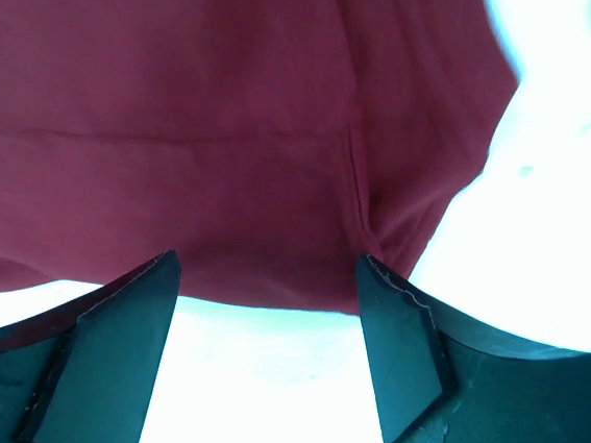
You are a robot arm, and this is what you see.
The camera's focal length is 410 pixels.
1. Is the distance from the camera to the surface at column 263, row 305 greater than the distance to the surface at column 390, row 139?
yes
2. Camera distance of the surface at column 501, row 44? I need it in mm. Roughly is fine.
121
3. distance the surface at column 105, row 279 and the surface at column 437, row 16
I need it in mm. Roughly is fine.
154
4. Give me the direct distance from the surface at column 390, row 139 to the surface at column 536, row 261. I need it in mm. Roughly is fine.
81
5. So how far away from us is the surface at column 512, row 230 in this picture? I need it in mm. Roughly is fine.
155
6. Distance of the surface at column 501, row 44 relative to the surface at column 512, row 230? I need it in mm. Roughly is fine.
69
